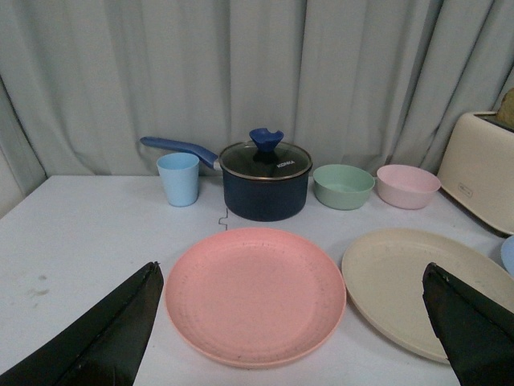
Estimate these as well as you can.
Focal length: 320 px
The TCP reaches the beige plate at (401, 277) after a tool-frame translation of twenty centimetres right, twenty-five centimetres down and twenty-six centimetres forward.
The pink plate at (256, 293) lies ahead of the gripper tips, along the gripper axis, by twenty-three centimetres.
Lining up the fingers on the pink plate at (256, 293) means moving them one centimetre left and twenty-six centimetres down.
